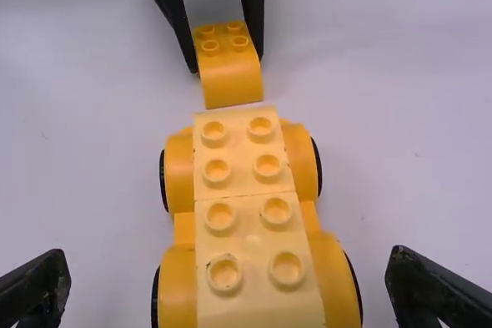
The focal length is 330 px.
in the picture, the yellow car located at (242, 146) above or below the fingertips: Above
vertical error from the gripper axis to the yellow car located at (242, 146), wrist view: Up 24 millimeters
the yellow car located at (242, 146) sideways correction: Right 5 millimeters
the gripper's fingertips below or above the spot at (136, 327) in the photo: Above
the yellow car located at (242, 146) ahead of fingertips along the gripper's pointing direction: 31 millimeters
